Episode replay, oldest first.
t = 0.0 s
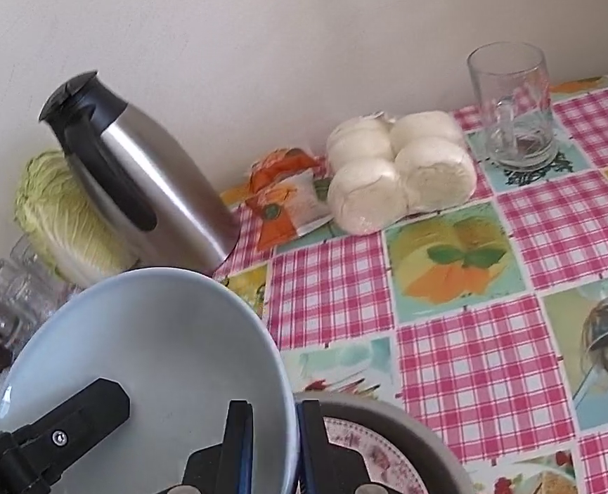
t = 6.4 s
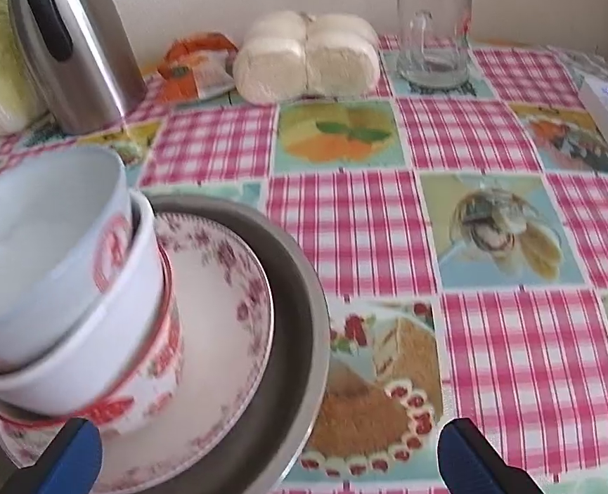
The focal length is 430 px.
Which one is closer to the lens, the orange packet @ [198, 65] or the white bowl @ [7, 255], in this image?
the white bowl
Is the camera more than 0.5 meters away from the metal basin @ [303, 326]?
no
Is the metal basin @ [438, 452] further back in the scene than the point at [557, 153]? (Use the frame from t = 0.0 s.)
no
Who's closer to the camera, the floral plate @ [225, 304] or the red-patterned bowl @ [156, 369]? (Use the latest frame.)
the red-patterned bowl
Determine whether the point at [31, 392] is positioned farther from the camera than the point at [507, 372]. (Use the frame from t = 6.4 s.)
no
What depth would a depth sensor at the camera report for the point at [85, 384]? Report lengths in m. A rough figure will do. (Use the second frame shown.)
approximately 0.14 meters
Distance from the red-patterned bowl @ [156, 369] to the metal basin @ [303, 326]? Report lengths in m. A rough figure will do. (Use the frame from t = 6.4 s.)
approximately 0.07 meters
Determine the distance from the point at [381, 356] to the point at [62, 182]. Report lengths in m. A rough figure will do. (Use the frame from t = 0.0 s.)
approximately 0.42 meters
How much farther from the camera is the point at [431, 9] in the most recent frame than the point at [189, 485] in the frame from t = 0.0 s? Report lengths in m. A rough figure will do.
0.30 meters
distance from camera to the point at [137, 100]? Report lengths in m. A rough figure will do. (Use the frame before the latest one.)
approximately 0.55 meters
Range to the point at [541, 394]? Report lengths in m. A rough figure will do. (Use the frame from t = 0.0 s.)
approximately 0.26 meters
